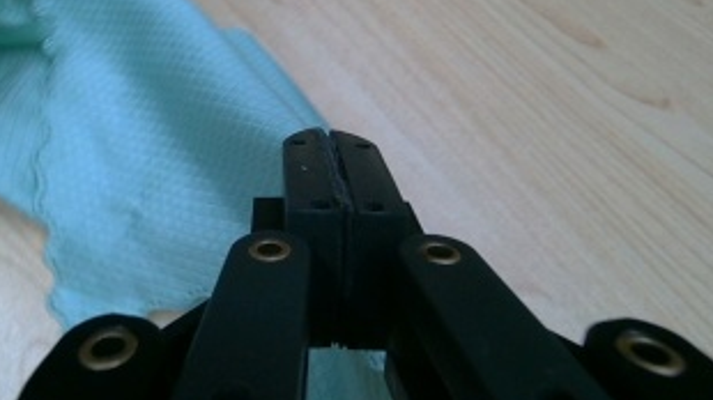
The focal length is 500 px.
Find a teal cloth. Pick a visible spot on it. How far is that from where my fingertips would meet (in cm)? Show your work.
Where the fingertips would meet: at (323, 185), depth ≈ 11.2 cm
Teal cloth: at (136, 109), depth ≈ 15.4 cm
Forward = object depth - fingertip depth = 15.4 - 11.2 = 4.2 cm
Right of the fingertips ≈ -5.4 cm
Down from the fingertips ≈ -2.1 cm
Distance = √(forward² + right² + down²) = √(4.2² + (-5.4)² + (-2.1)²) = 7.2 cm
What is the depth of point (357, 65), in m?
0.183
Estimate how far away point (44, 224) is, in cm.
14.6
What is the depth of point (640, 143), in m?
0.181
